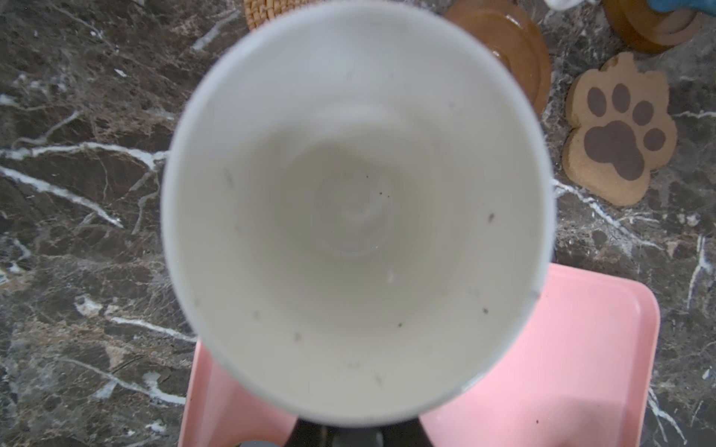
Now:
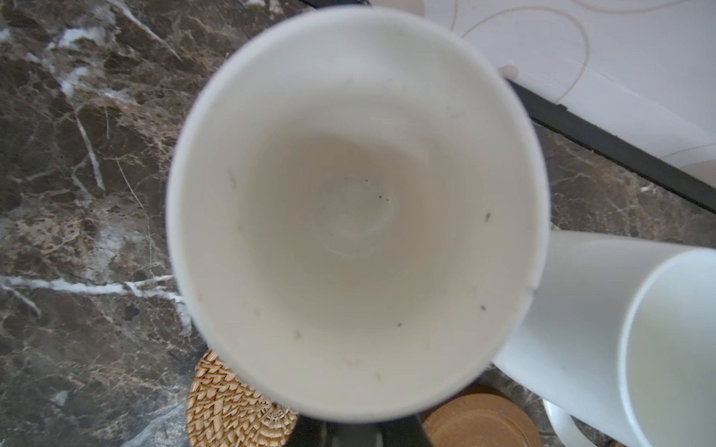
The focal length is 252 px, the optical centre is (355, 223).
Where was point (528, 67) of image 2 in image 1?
out of view
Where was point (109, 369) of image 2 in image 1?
out of view
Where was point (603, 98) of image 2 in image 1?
out of view
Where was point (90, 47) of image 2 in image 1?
out of view
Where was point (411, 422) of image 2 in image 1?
on the gripper
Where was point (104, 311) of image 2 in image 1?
out of view
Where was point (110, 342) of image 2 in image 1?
out of view
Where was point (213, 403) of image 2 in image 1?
out of view
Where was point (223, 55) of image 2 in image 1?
out of view
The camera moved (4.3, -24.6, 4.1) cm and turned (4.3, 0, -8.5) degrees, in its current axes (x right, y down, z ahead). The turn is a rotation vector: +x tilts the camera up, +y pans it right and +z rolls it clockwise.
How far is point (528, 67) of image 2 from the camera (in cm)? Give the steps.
Same point in image 1: out of view, so can't triangulate
Depth by eye: about 20.6 cm
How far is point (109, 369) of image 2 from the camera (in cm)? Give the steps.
Same point in image 1: out of view, so can't triangulate
Depth by eye: about 14.8 cm
